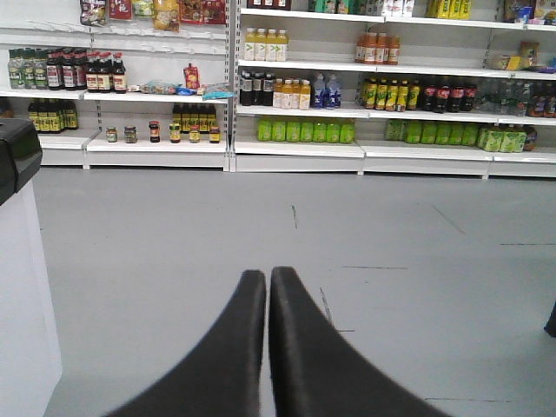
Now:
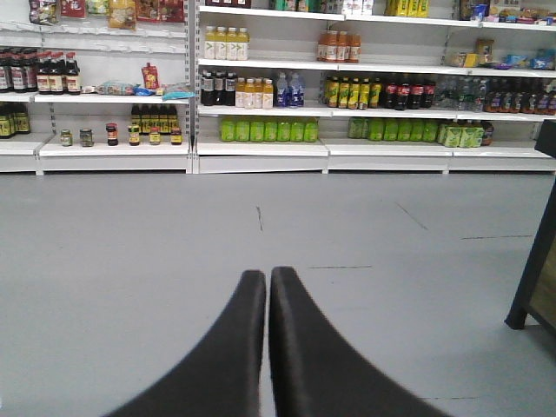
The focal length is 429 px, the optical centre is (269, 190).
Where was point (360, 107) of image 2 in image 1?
[397, 109]
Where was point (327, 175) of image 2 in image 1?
[363, 177]
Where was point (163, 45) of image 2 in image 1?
[205, 46]
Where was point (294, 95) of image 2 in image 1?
[332, 97]
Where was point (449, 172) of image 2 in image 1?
[489, 177]
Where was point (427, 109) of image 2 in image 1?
[467, 113]
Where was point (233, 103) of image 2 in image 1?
[270, 104]
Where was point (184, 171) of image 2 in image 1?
[222, 169]
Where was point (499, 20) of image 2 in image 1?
[545, 22]
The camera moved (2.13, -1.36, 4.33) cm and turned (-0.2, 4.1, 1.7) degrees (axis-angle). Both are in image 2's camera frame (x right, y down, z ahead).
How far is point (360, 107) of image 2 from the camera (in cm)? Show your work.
In image 1: (397, 109)
Lens distortion: small
Without the rotation = (397, 109) rotated by (0.2, -4.1, -1.7) degrees = (362, 106)
Shift in x = 362 - 360 = 2 px, too small to triangulate
Depth by eye ≈ 291.4 cm
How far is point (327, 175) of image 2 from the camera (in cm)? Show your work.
In image 1: (363, 177)
Lens distortion: small
Without the rotation = (363, 177) rotated by (0.2, -4.1, -1.7) degrees = (331, 173)
Shift in x = 331 - 327 = 4 px, too small to triangulate
Depth by eye ≈ 289.7 cm
